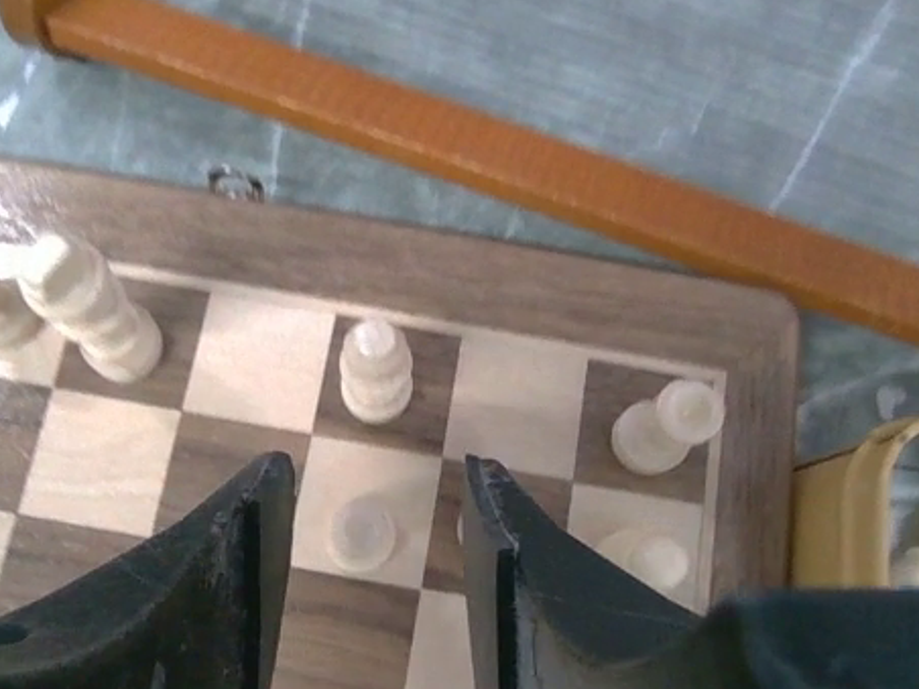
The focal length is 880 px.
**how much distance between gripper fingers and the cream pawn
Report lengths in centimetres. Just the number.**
5

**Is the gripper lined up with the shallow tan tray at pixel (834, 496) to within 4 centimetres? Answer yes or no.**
no

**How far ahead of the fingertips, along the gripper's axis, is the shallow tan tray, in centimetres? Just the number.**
2

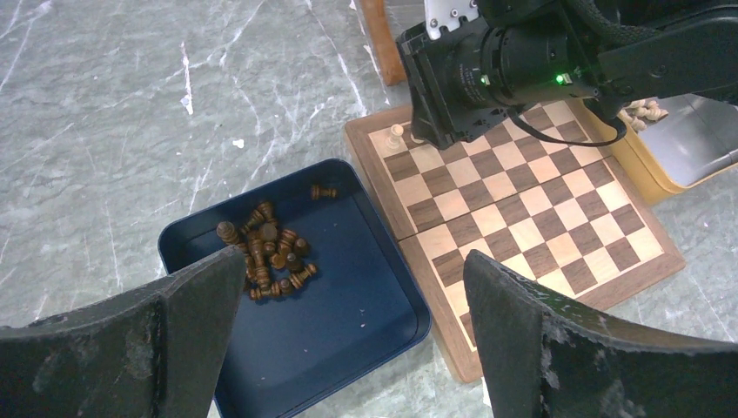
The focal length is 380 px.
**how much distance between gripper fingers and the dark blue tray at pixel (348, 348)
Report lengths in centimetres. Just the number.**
23

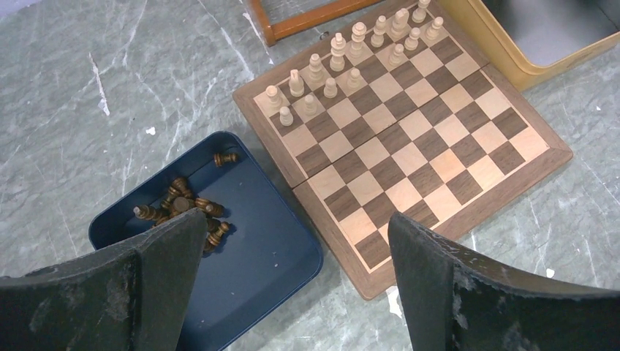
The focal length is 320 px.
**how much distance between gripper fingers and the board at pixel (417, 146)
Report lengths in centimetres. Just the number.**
26

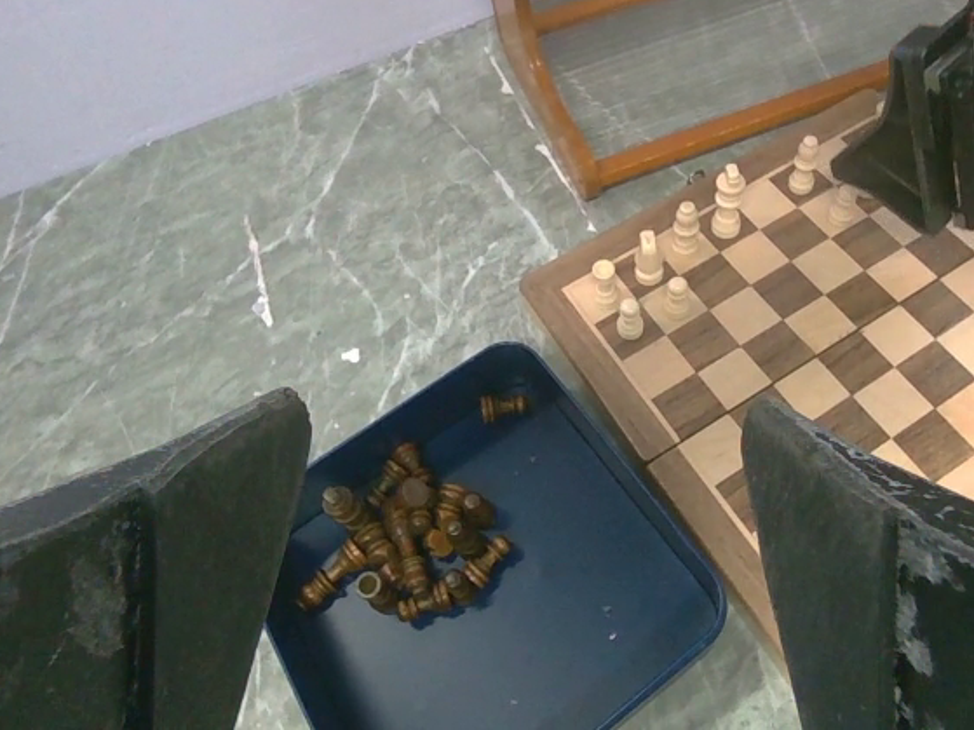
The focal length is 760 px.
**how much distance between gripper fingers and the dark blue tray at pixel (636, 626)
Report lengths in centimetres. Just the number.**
27

